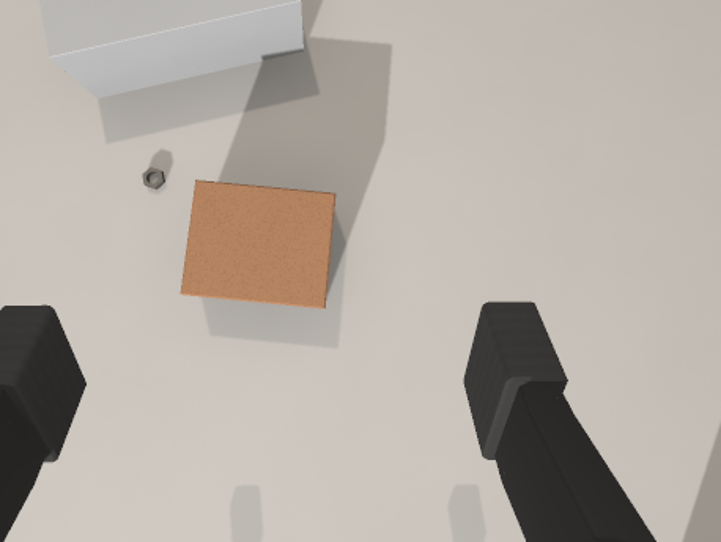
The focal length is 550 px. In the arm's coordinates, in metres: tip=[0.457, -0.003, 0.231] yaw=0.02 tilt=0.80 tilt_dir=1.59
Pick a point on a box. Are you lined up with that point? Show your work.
Box: pixel (258, 245)
Where the gripper would land, going straight down: (297, 310)
Error right in the picture ≈ -0.014 m
Error up in the picture ≈ 0.028 m
Picture right, in the arm's axes = (cos(yaw), sin(yaw)) = (cos(0.02), sin(0.02)) = (1.000, 0.020)
Picture up, in the arm's axes = (-sin(yaw), cos(yaw)) = (-0.020, 1.000)
Move = error right · picture right + error up · picture up = -0.014 · (1.000, 0.020) + 0.028 · (-0.020, 1.000) = (-0.015, 0.028) m
Goal = tip + move = (0.457, -0.003) + (-0.015, 0.028) = (0.442, 0.025) m
Length of the move = √((-0.015)² + 0.028²) = 0.032 m
Lined up (within 0.02 m)? 0.032 ≥ 0.02, so no
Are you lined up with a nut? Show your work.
Nut: pixel (147, 178)
Where the gripper would land, going straight down: (297, 310)
Error right in the picture ≈ -0.075 m
Error up in the picture ≈ 0.065 m
Picture right, in the arm's axes = (cos(yaw), sin(yaw)) = (cos(0.02), sin(0.02)) = (1.000, 0.020)
Picture up, in the arm's axes = (-sin(yaw), cos(yaw)) = (-0.020, 1.000)
Move = error right · picture right + error up · picture up = -0.075 · (1.000, 0.020) + 0.065 · (-0.020, 1.000) = (-0.076, 0.064) m
Goal = tip + move = (0.457, -0.003) + (-0.076, 0.064) = (0.381, 0.061) m
Length of the move = √((-0.076)² + 0.064²) = 0.099 m
Lined up (within 0.02 m)? 0.099 ≥ 0.02, so no
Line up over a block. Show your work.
Block: pixel (172, 8)
Where the gripper would land, going straight down: (297, 310)
Error right in the picture ≈ -0.051 m
Error up in the picture ≈ 0.130 m
Picture right, in the arm's axes = (cos(yaw), sin(yaw)) = (cos(0.02), sin(0.02)) = (1.000, 0.020)
Picture up, in the arm's axes = (-sin(yaw), cos(yaw)) = (-0.020, 1.000)
Move = error right · picture right + error up · picture up = -0.051 · (1.000, 0.020) + 0.130 · (-0.020, 1.000) = (-0.054, 0.129) m
Goal = tip + move = (0.457, -0.003) + (-0.054, 0.129) = (0.403, 0.126) m
Length of the move = √((-0.054)² + 0.129²) = 0.140 m
Lined up already (within 0.02 m)? 0.140 ≥ 0.02, so no
